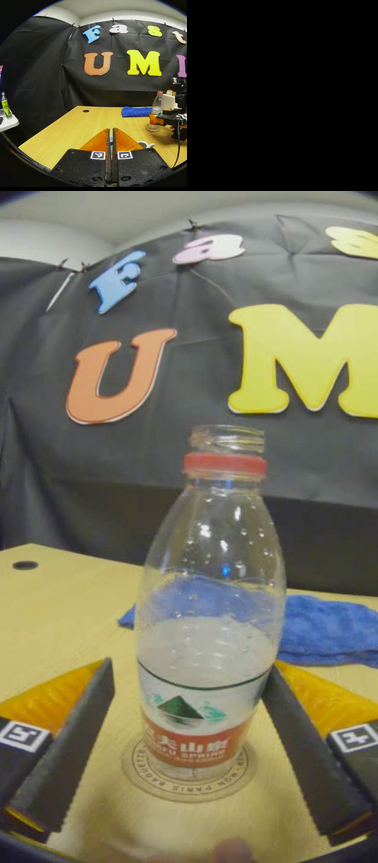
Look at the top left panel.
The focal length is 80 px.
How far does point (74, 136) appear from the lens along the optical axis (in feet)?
1.067

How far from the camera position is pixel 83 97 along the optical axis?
2.828 feet

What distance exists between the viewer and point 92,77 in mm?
804

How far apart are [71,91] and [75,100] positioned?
0.119 meters

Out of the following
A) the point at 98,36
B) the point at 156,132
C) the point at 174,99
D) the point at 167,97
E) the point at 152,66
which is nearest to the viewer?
the point at 156,132

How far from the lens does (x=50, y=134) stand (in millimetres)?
317

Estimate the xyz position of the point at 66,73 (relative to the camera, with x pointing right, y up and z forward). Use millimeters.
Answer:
(-318, 260, 898)

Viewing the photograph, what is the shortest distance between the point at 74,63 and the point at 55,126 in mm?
748

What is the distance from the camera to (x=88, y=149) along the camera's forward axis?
8.4 cm

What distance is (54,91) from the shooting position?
82.3 centimetres

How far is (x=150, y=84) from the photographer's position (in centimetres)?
62.2

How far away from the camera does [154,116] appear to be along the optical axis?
0.260 meters

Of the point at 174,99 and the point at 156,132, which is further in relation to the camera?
the point at 174,99

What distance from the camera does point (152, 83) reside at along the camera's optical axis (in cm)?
61.6

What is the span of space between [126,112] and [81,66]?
668mm

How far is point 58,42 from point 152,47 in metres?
1.074

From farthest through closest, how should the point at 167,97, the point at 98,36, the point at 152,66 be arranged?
the point at 98,36, the point at 152,66, the point at 167,97

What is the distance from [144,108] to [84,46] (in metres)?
0.977

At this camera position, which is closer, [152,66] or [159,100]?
[159,100]

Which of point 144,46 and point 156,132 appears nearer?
point 156,132

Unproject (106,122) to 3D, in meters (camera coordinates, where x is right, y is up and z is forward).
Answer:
(0.069, -0.195, 0.456)

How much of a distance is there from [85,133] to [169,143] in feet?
1.255

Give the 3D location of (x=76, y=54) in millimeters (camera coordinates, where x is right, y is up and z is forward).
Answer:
(-220, 514, 863)
